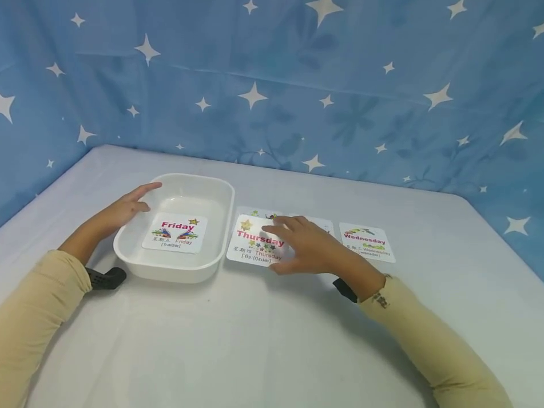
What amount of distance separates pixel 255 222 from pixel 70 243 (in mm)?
283

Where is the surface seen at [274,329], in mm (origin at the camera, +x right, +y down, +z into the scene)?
(3, 195, 379)

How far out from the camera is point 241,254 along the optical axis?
1.432 feet

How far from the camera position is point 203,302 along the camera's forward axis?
39.0 cm

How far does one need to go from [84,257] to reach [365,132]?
0.629 meters

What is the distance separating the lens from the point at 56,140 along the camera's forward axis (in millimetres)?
512

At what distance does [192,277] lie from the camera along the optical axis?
0.413 meters

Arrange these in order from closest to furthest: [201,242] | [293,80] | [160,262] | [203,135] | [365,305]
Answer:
1. [365,305]
2. [160,262]
3. [201,242]
4. [293,80]
5. [203,135]

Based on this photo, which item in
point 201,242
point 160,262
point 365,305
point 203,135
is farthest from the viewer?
point 203,135

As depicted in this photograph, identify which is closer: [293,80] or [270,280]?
[270,280]

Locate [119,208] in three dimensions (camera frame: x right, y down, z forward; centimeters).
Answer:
(-23.5, 0.8, 39.4)

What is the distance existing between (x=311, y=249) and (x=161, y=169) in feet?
1.464

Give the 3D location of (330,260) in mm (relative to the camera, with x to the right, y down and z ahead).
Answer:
(78, 85, 374)

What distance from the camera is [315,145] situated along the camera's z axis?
68.5 centimetres

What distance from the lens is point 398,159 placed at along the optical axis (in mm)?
711

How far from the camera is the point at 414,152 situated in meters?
0.695

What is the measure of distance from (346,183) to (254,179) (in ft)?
0.810

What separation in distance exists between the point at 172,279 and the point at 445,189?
2.480 feet

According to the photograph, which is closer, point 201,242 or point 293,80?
point 201,242

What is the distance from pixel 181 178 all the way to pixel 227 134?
0.189 metres

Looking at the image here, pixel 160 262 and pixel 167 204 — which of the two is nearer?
pixel 160 262

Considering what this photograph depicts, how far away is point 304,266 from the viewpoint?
38.3cm

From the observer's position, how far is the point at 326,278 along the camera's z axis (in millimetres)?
472
